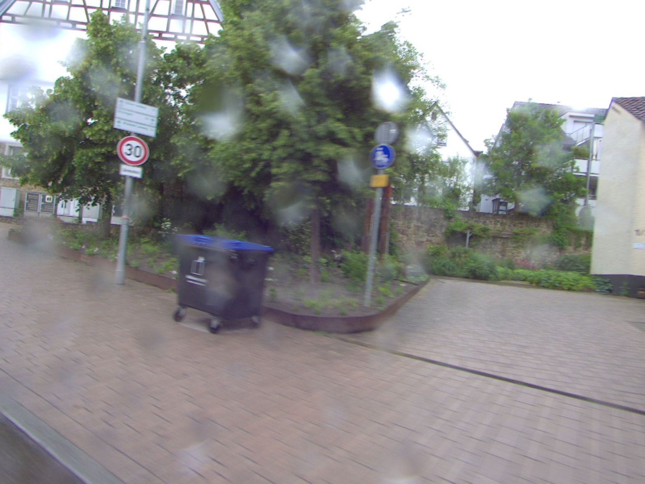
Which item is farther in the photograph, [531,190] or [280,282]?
[531,190]

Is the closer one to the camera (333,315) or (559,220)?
(333,315)

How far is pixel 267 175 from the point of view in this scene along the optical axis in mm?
7670

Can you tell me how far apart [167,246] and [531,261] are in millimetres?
20703

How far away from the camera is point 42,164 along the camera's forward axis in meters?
12.1

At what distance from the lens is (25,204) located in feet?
66.4

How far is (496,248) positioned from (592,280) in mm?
12347

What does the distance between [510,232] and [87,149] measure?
72.5ft

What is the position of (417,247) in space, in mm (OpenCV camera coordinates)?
(7007, 383, 29541)

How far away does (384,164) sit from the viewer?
6964mm

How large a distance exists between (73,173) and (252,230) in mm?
8538

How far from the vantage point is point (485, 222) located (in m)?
29.3

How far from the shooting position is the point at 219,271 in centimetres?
556

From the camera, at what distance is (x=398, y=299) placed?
8.88m

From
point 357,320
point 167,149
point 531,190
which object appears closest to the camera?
point 357,320

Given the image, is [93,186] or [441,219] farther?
[441,219]

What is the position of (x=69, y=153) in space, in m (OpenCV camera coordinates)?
(-8.17, -2.73, 12.86)

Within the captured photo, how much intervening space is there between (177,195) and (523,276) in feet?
61.4

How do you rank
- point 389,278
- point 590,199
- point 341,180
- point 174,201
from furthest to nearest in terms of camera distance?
1. point 590,199
2. point 174,201
3. point 389,278
4. point 341,180

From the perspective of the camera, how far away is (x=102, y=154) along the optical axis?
1206 centimetres

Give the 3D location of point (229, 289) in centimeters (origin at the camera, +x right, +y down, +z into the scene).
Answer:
(-131, 65, 559)

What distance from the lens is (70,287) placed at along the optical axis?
7843mm

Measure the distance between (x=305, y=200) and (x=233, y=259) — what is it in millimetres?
2077
